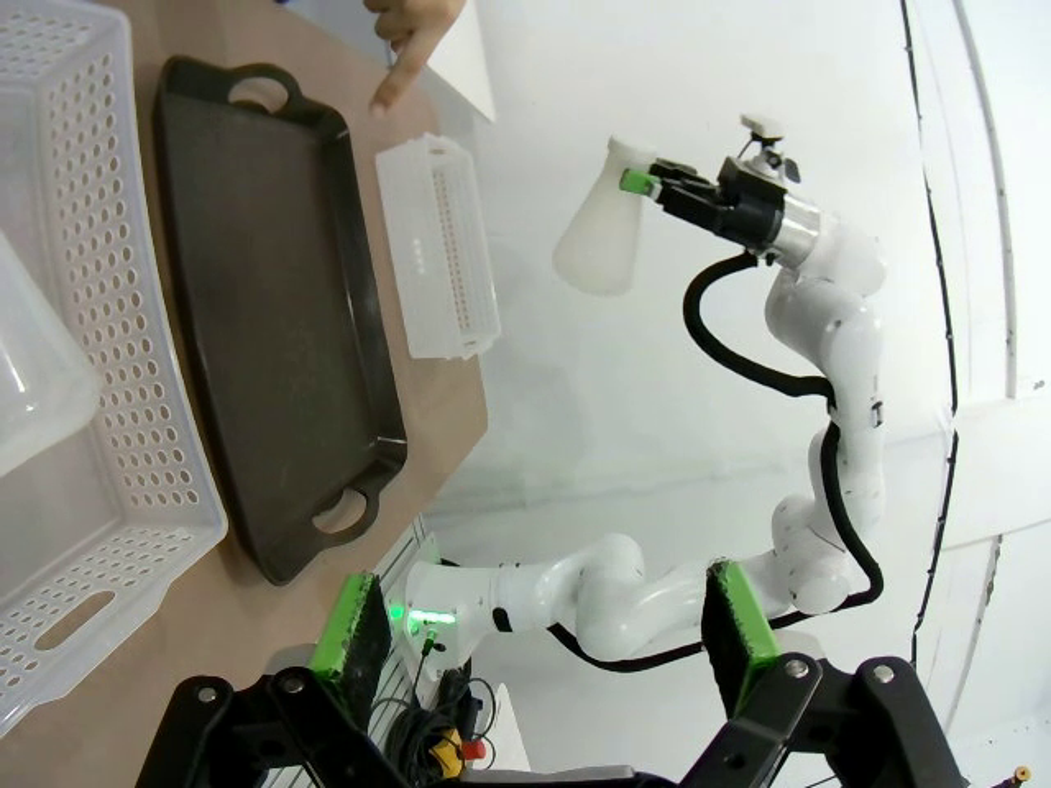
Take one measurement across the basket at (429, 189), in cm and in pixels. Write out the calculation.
Real span ~ 27.5 cm
Edge pixels: (420, 139), (456, 356)
Span in pixels = sqrt((456 - 420)**2 + (356 - 139)**2) = 220 px
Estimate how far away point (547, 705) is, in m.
1.977
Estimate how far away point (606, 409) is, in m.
1.727
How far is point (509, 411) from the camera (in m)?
1.777
